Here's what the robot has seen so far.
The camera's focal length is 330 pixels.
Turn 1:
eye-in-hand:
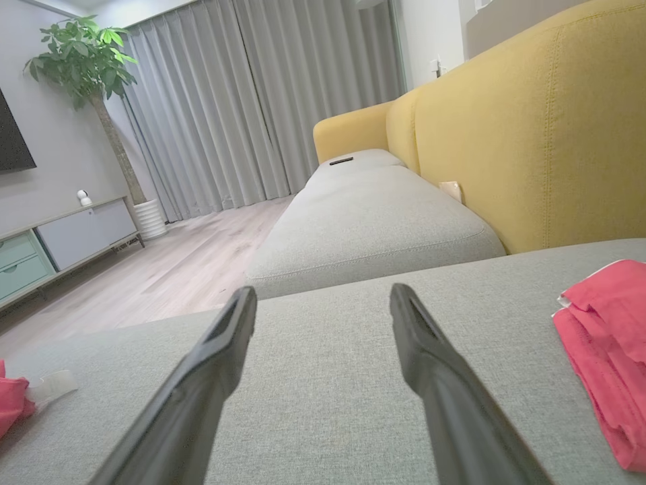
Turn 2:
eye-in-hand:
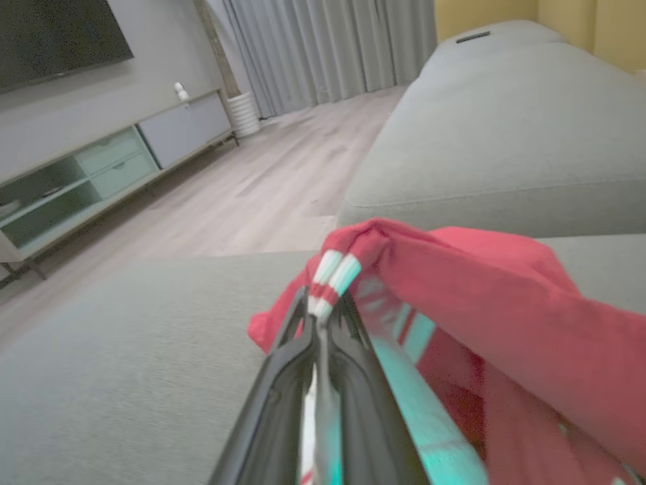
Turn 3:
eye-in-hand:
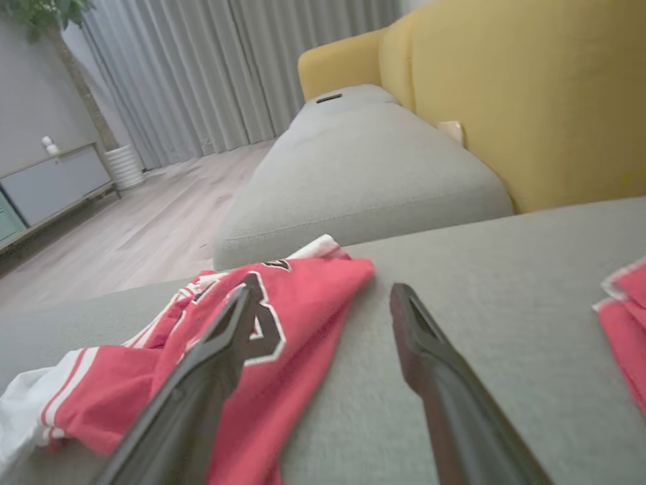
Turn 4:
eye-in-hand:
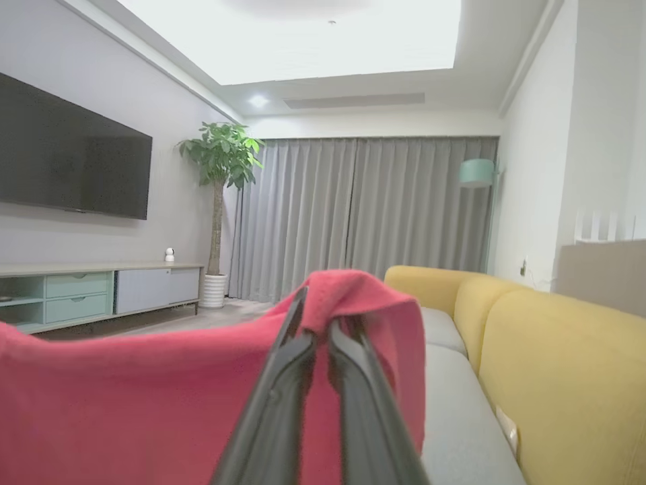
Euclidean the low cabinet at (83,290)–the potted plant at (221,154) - 183.9 centimeters.
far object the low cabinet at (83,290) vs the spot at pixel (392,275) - The spot at pixel (392,275).
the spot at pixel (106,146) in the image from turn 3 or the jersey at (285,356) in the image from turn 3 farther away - The spot at pixel (106,146) in the image from turn 3.
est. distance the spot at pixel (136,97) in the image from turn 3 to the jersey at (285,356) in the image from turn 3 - 420.6 centimeters.
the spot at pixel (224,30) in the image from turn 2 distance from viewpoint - 348.1 centimeters.
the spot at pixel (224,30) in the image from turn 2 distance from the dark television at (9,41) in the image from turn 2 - 214.0 centimeters.
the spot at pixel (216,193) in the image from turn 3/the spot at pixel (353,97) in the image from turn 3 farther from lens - The spot at pixel (216,193) in the image from turn 3.
